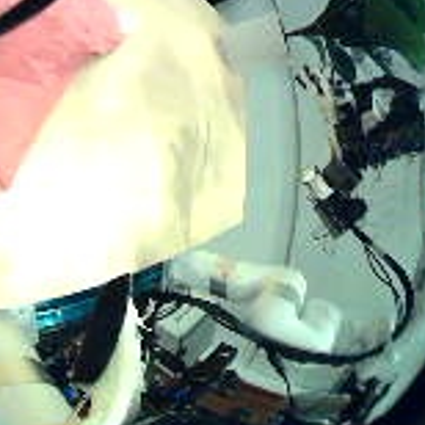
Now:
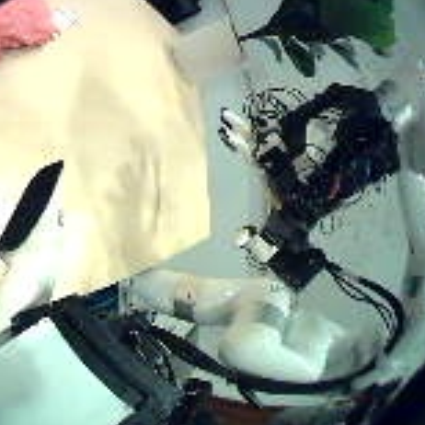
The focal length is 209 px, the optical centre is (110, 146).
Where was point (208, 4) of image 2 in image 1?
out of view
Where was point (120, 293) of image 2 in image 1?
[163, 270]
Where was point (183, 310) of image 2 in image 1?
[217, 287]
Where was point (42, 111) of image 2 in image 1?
[116, 115]
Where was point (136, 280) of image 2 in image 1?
[178, 259]
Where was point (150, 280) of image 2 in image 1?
[190, 259]
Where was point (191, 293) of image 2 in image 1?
[224, 273]
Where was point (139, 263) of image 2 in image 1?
[184, 244]
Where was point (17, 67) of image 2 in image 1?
[95, 77]
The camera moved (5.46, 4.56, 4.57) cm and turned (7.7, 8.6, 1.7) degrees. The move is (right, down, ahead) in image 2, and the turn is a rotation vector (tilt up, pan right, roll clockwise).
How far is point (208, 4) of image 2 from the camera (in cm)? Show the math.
Same point in image 1: out of view, so can't triangulate
Estimated depth ≈ 116.6 cm
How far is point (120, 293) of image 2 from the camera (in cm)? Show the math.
Same point in image 1: (163, 270)
Lens distortion: too large to triangulate
Estimated depth ≈ 37.7 cm
